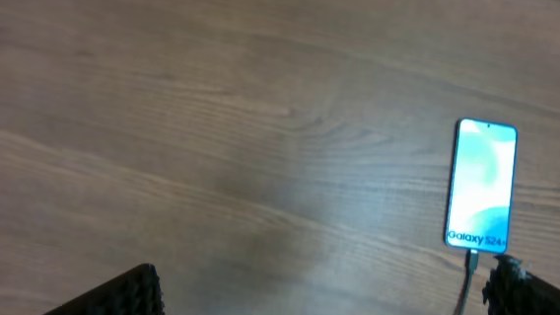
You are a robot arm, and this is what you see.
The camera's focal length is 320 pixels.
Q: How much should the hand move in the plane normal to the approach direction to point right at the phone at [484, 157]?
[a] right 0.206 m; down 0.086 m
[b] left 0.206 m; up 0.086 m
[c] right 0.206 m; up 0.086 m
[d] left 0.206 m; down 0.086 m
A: [a] right 0.206 m; down 0.086 m
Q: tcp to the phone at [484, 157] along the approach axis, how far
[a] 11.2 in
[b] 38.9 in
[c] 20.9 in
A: [a] 11.2 in
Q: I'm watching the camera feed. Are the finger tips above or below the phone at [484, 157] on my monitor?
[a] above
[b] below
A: [b] below
